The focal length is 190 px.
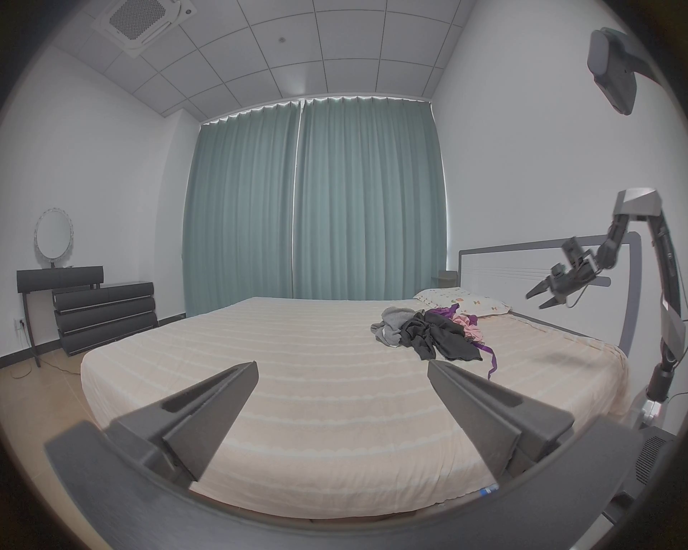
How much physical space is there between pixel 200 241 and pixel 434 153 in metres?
3.103

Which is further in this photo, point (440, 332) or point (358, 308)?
point (358, 308)

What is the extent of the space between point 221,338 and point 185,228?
2307 mm

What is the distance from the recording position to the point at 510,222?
92.8 cm

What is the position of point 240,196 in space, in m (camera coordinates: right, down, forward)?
(-1.245, -0.943, 1.959)

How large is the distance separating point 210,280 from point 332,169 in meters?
2.012

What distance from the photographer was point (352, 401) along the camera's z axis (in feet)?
1.243

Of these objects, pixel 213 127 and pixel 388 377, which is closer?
pixel 388 377

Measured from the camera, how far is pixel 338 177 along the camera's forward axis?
1.897 meters

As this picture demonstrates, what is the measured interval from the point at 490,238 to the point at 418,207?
3.018ft

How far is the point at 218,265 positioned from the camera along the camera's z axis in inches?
80.22

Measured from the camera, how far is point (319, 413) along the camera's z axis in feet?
1.110

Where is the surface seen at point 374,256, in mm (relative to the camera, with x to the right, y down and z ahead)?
(323, -199, 1941)

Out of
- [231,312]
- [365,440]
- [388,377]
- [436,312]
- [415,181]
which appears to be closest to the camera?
[365,440]

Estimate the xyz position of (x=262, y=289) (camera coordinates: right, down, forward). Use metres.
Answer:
(-0.929, 0.167, 2.027)

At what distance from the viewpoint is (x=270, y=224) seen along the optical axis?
196.5 cm

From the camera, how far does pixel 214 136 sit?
1923 millimetres

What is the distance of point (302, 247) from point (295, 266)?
0.228 meters

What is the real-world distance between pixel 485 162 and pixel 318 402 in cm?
180.9

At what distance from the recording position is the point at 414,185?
1.871 m

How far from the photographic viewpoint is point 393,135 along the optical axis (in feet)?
6.015

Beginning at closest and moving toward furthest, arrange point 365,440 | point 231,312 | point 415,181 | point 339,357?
point 365,440, point 339,357, point 231,312, point 415,181

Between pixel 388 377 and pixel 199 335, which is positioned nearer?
pixel 388 377
